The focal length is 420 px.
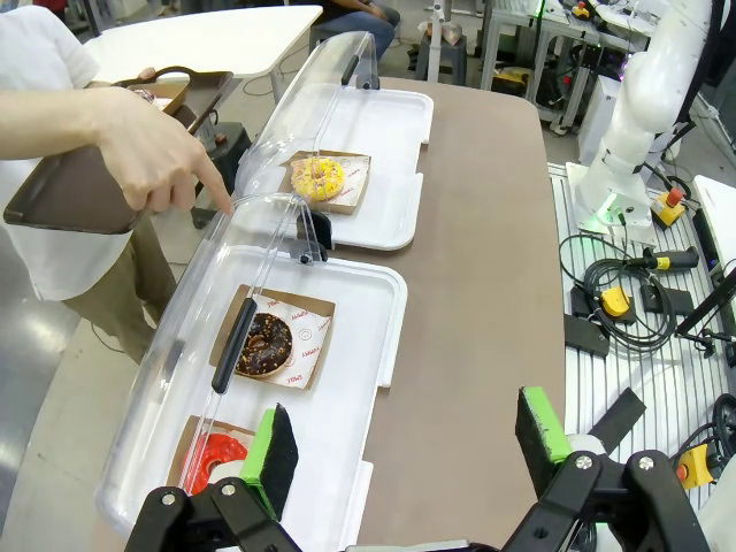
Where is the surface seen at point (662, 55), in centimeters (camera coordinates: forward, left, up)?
(52.7, -53.1, 40.2)

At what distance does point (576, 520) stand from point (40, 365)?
82.08 inches

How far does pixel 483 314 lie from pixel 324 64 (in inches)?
20.12

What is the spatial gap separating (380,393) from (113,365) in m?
1.42

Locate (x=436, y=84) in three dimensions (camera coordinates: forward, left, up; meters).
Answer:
(0.949, -0.176, 0.489)

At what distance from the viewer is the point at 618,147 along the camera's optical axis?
29.36 inches

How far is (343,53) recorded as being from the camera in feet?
2.27

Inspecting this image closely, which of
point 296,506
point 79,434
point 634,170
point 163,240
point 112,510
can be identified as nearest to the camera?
point 112,510

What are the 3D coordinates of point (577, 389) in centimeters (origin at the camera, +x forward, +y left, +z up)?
(67.5, -38.7, -19.8)

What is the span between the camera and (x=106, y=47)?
4.272 feet

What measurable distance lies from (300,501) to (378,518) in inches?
3.78

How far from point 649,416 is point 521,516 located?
15.64 inches

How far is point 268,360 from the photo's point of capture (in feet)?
1.72

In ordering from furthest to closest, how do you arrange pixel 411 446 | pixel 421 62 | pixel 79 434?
pixel 421 62
pixel 79 434
pixel 411 446

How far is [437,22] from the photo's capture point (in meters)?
1.82

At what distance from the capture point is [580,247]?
85.1 cm

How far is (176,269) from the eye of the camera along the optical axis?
1751mm

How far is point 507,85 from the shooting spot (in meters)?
2.34

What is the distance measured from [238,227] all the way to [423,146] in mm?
478

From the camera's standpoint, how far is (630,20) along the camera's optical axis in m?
1.61

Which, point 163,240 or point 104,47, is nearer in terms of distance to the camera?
point 104,47

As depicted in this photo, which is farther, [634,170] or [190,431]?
[634,170]

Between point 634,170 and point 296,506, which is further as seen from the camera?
point 634,170
